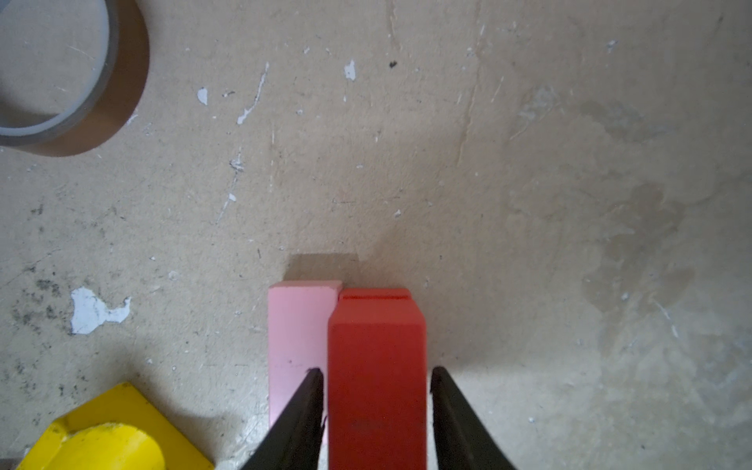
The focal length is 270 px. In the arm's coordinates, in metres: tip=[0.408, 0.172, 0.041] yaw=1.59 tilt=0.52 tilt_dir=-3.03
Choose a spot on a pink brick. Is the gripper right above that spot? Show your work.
Pink brick: pixel (299, 325)
Spot straight below the gripper: (372, 385)
Offset right in the image ≈ -0.031 m
Offset up in the image ≈ 0.016 m
Image right, in the arm's axes = (cos(yaw), sin(yaw)) = (cos(1.59), sin(1.59)) = (-0.019, 1.000)
Image up, in the arm's axes = (-sin(yaw), cos(yaw)) = (-1.000, -0.019)
Move = offset right * image right + offset up * image up = -0.031 * (-0.019, 1.000) + 0.016 * (-1.000, -0.019) = (-0.015, -0.031) m
Goal = tip + move = (0.408, 0.172) + (-0.015, -0.031) = (0.393, 0.141) m
Distance to move = sqrt((-0.015)^2 + (-0.031)^2) = 0.034 m
Lined up (within 0.02 m)? 0.034 >= 0.02, so no
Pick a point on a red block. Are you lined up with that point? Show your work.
Red block: pixel (376, 346)
Spot straight below the gripper: (372, 385)
Offset right in the image ≈ 0.002 m
Offset up in the image ≈ 0.019 m
Image right, in the arm's axes = (cos(yaw), sin(yaw)) = (cos(1.59), sin(1.59)) = (-0.019, 1.000)
Image up, in the arm's axes = (-sin(yaw), cos(yaw)) = (-1.000, -0.019)
Move = offset right * image right + offset up * image up = 0.002 * (-0.019, 1.000) + 0.019 * (-1.000, -0.019) = (-0.019, 0.002) m
Goal = tip + move = (0.408, 0.172) + (-0.019, 0.002) = (0.389, 0.174) m
Distance to move = sqrt((-0.019)^2 + 0.002^2) = 0.019 m
Lined up (within 0.02 m)? 0.019 < 0.02, so yes
